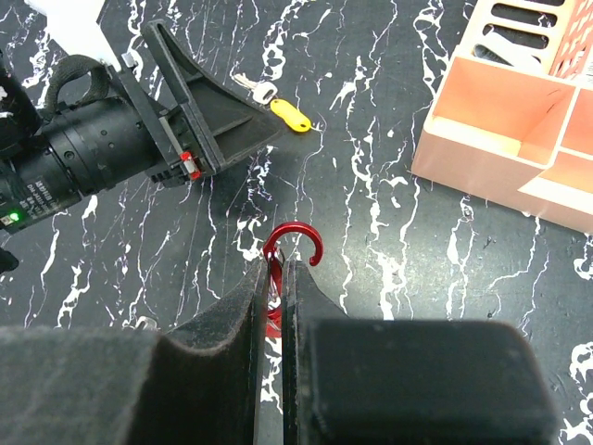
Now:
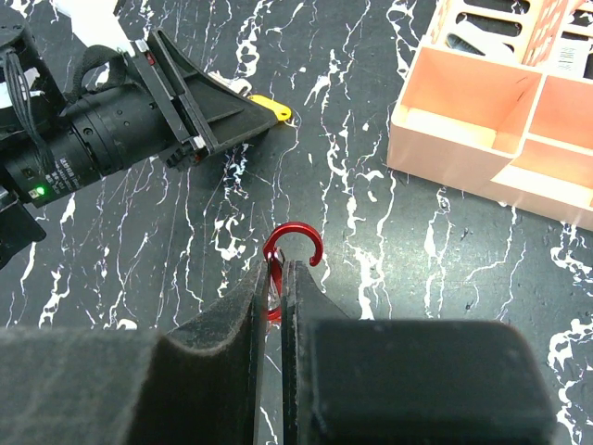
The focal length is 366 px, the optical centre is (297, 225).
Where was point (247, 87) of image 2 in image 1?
[273, 90]
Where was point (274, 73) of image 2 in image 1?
[300, 77]
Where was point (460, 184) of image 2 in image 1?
[484, 193]
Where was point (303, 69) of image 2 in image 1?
[329, 74]
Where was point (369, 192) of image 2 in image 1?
[392, 198]
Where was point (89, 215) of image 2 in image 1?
[111, 212]
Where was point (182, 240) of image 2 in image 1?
[203, 240]
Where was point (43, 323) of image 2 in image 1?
[62, 317]
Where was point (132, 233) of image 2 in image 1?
[153, 230]
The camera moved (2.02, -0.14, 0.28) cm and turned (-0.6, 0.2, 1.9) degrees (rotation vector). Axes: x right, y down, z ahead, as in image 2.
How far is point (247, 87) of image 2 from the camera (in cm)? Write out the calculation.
Match in image 1: (273, 90)
Lens distortion: small
Corrected for the turn = (273, 90) rotated by (0.6, -0.2, -1.9) degrees = (267, 86)
Parallax in x = 267 - 247 = 20 px
Pixels from centre = 267 - 297 = -30 px
Depth = (focal length × move right - pixels from centre × move ahead) / parallax = (366 × 2.02 - (-30) × 0.28) / 20 = (739.32 - (-8.4)) / 20 = 747.72 / 20 = 37.4 cm
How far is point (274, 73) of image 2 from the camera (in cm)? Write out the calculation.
Match in image 1: (300, 77)
Lens distortion: small
Corrected for the turn = (300, 77) rotated by (0.6, -0.2, -1.9) degrees = (294, 73)
Parallax in x = 294 - 274 = 20 px
Pixels from centre = 294 - 297 = -3 px
Depth = (focal length × move right - pixels from centre × move ahead) / parallax = (366 × 2.02 - (-3) × 0.28) / 20 = (739.32 - (-0.84)) / 20 = 740.16 / 20 = 37.0 cm
